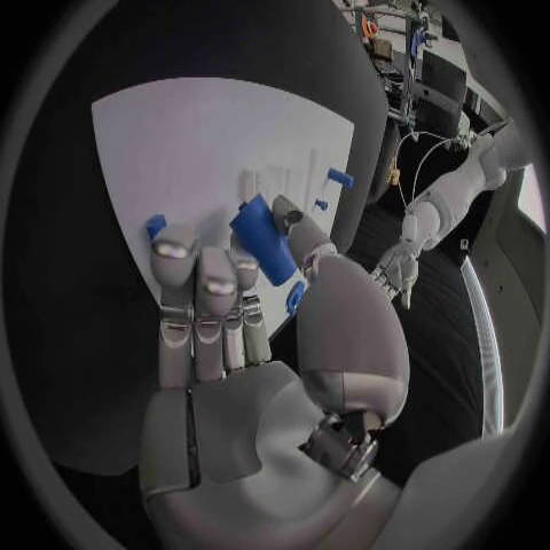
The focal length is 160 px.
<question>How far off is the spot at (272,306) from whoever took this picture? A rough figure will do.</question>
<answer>Seen from the camera, the spot at (272,306) lies at a depth of 30 centimeters.</answer>
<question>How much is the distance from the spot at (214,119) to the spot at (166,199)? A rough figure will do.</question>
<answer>The straight-line distance between the spot at (214,119) and the spot at (166,199) is 6 centimeters.</answer>
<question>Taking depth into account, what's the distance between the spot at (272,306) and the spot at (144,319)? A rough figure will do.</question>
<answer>Measured point to point, the spot at (272,306) and the spot at (144,319) are 22 centimeters apart.</answer>
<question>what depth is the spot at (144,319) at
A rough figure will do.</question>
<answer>From the lens, the spot at (144,319) is about 12 centimeters away.</answer>
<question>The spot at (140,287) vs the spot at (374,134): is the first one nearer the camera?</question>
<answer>Yes.</answer>
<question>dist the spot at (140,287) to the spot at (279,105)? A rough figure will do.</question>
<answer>The segment joining the spot at (140,287) and the spot at (279,105) has a length of 19 centimeters.</answer>
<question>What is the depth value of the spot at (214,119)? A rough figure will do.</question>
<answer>The distance from the camera to the spot at (214,119) is 9 centimeters.</answer>
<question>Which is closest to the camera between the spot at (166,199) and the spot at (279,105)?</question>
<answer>The nearer to the camera, of the spot at (166,199) and the spot at (279,105), is the spot at (166,199).</answer>
